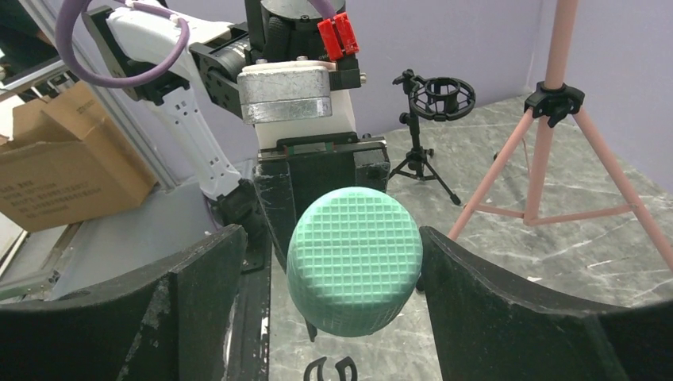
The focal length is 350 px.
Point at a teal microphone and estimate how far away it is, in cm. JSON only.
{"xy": [356, 246], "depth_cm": 9.8}
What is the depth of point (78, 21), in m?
0.675
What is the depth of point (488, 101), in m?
0.946
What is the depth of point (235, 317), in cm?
58.8
